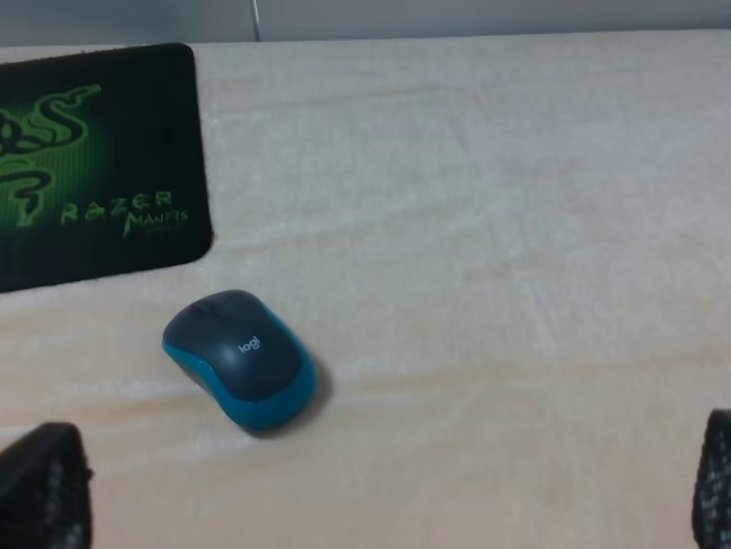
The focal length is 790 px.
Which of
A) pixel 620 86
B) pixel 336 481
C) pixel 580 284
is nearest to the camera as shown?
pixel 336 481

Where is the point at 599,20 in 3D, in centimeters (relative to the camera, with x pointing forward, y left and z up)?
(65.5, -19.1, 20.8)

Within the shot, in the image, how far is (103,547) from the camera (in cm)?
37.1

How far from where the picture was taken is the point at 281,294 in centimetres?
46.9

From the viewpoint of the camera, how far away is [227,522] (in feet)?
1.231

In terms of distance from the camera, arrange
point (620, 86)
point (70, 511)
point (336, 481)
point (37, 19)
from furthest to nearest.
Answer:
1. point (37, 19)
2. point (620, 86)
3. point (336, 481)
4. point (70, 511)

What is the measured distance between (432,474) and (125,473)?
0.152m

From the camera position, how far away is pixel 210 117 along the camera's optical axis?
590 mm

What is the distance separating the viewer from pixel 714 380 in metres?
0.419

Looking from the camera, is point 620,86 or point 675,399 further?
point 620,86

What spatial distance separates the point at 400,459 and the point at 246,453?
0.078 m

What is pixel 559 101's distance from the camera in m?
0.592

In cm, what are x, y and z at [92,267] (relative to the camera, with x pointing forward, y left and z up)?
(48.8, 16.8, 0.4)

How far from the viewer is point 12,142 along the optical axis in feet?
1.875

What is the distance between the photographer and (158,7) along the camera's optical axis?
641 millimetres

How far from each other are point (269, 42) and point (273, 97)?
7.9cm

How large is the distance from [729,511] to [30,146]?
1.822 ft

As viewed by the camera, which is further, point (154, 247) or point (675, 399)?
point (154, 247)

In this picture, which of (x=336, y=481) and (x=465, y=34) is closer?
(x=336, y=481)

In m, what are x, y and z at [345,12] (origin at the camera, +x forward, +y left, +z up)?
(0.645, 0.016, 0.212)

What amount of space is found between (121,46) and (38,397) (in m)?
0.348

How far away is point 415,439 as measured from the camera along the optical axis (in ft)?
1.311

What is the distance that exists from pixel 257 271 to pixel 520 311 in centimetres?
15.9
